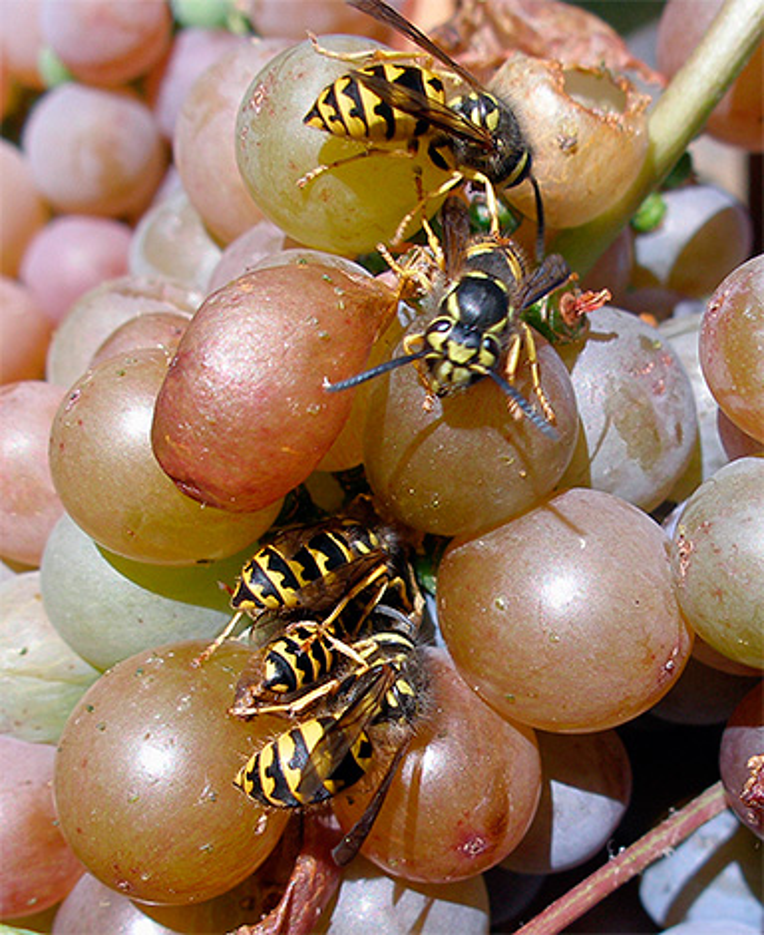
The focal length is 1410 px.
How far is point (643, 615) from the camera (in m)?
0.084
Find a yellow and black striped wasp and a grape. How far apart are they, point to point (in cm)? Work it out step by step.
Yellow and black striped wasp: at (343, 731), depth ≈ 8.1 cm
Grape: at (164, 778), depth ≈ 8.3 cm
Offset across the image ≈ 1.1 cm
Depth offset = 8.3 − 8.1 = 0.2 cm
Straight-line distance = √(offset across the image² + depth offset²) = √(1.1² + 0.2²) = 1.1 cm
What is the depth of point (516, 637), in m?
0.084
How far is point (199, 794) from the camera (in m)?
0.083
